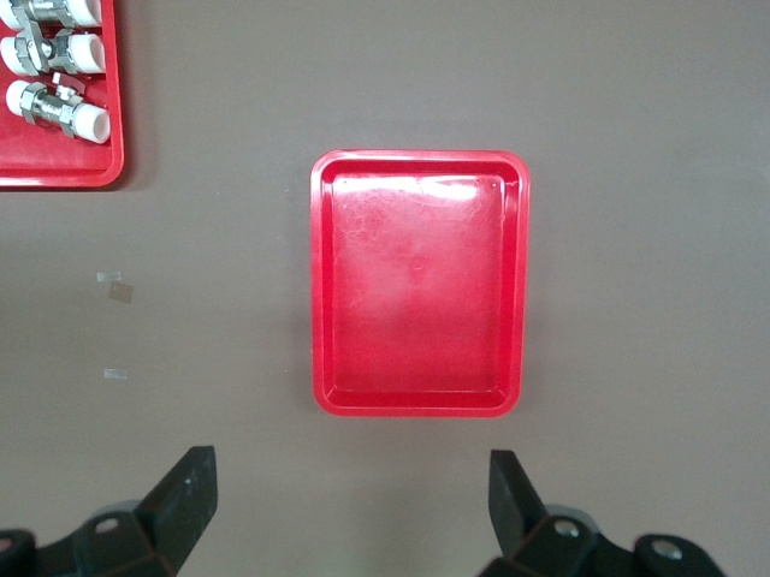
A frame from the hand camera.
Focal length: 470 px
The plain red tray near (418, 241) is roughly 10.2 in across.
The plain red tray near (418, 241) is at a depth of 23.5 in.
